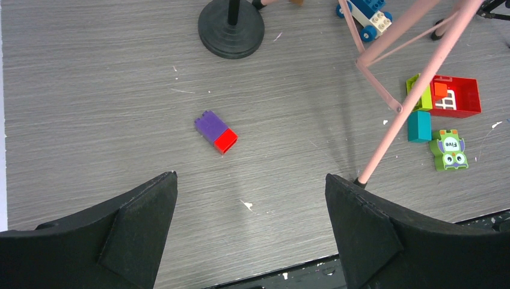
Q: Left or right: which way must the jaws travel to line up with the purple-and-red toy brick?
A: Left.
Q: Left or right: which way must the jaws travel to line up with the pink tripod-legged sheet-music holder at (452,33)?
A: Right.
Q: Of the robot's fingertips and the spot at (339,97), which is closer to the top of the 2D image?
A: The spot at (339,97).
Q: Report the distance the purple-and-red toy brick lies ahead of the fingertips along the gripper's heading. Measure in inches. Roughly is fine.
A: 7 in.
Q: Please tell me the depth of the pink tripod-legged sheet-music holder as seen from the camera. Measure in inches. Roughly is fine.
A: 10 in.
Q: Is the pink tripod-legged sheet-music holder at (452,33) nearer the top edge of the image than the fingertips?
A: Yes.
